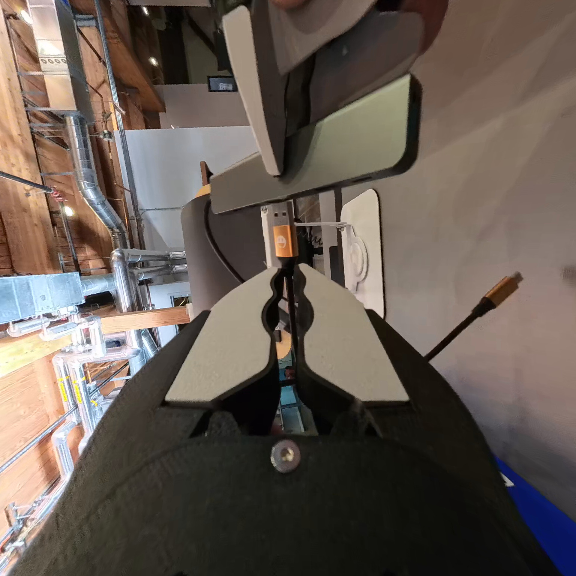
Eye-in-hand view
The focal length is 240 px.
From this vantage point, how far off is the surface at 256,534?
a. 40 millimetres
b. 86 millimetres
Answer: a. 40 millimetres
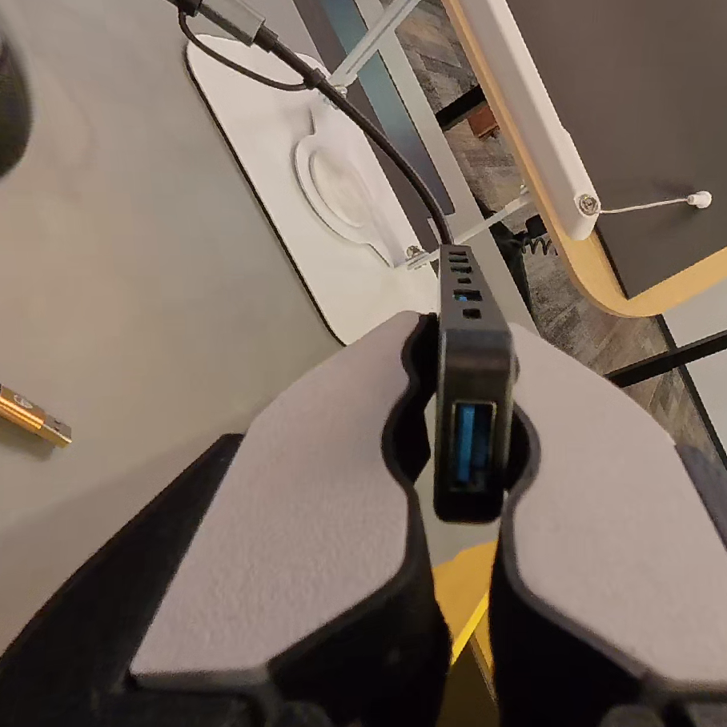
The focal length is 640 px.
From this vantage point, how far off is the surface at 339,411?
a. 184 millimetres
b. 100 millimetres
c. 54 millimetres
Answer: b. 100 millimetres
